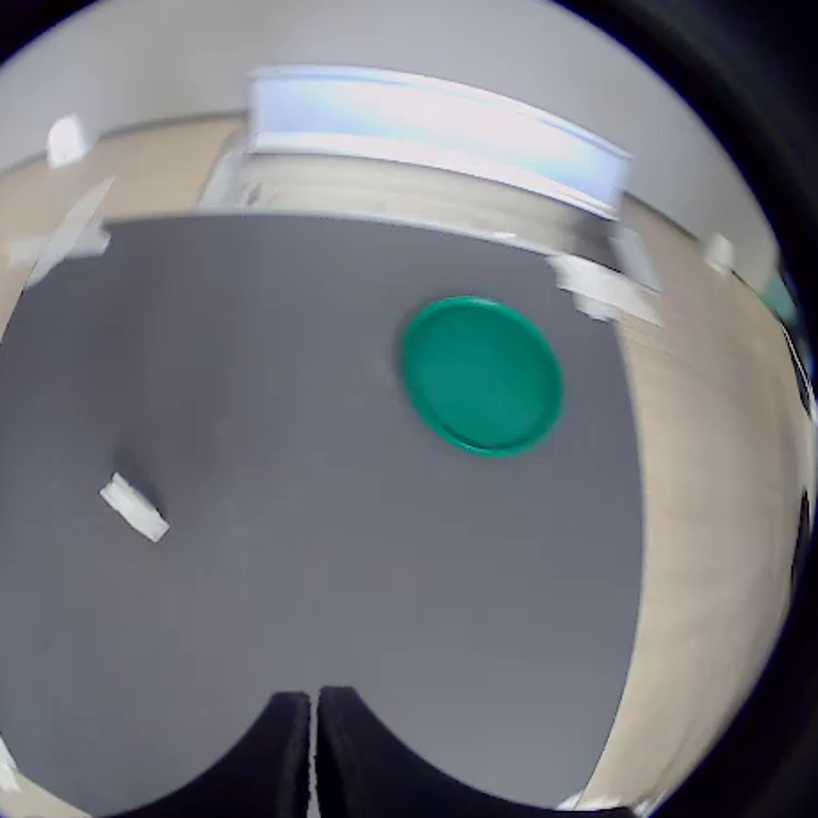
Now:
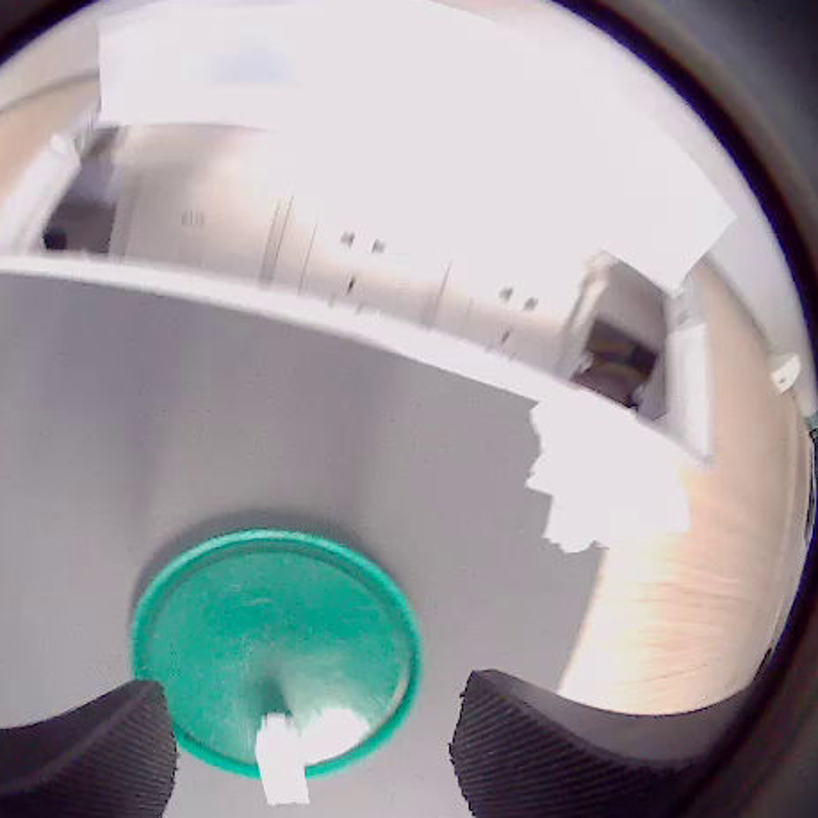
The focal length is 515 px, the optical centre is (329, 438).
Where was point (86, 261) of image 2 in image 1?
[310, 201]
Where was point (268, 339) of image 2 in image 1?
[427, 231]
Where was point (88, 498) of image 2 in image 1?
[353, 299]
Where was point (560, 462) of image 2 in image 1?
[572, 280]
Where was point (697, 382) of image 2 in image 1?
[639, 256]
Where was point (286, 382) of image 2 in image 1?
[442, 246]
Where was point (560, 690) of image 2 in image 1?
[629, 402]
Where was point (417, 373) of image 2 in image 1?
[495, 243]
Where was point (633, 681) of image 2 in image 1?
[676, 414]
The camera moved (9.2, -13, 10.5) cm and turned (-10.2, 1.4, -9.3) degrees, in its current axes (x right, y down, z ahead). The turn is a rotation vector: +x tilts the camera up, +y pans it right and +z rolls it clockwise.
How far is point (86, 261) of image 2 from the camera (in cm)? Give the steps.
Match in image 1: (310, 201)
Lens distortion: too large to triangulate
Estimated depth ~ 14.1 cm
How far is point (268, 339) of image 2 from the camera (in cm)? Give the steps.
Match in image 1: (427, 231)
Lens distortion: too large to triangulate
Estimated depth ~ 14.4 cm
